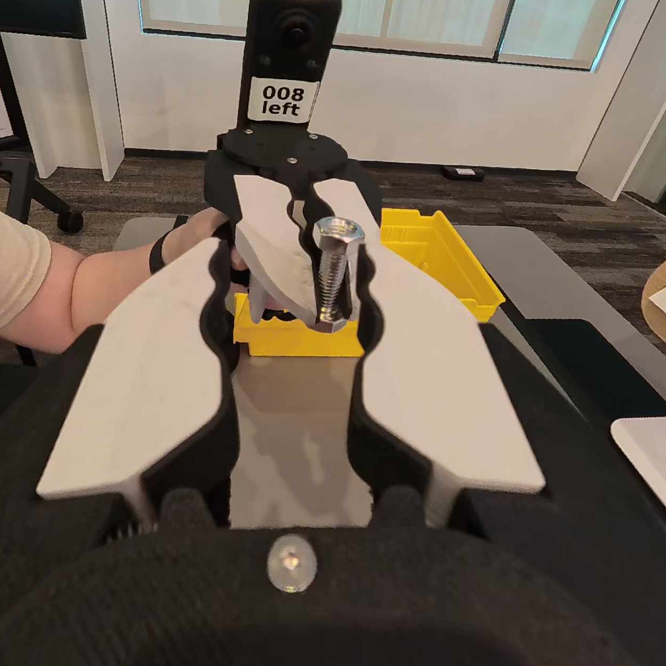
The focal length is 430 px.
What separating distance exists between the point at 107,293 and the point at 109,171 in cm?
237.7

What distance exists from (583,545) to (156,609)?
0.053 m

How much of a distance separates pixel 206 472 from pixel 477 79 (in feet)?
10.676

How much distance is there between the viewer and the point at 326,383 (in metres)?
0.496

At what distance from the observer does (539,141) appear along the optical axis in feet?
9.980

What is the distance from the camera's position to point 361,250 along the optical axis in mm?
121

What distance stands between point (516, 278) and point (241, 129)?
0.589 metres

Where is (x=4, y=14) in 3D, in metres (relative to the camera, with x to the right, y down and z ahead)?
(-0.891, -0.863, 0.959)

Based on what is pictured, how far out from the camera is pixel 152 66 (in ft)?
7.428

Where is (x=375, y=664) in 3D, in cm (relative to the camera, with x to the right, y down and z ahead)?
(0.4, 3.2, 4.9)

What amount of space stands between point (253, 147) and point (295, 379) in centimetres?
31.2

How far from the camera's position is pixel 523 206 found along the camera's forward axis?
2783mm

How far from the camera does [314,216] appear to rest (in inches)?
8.00

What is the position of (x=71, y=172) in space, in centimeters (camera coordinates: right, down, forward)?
(-159.1, -98.5, 233.9)

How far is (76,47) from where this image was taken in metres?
1.961

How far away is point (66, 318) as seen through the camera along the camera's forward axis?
1.299 ft

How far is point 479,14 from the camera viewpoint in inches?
97.02
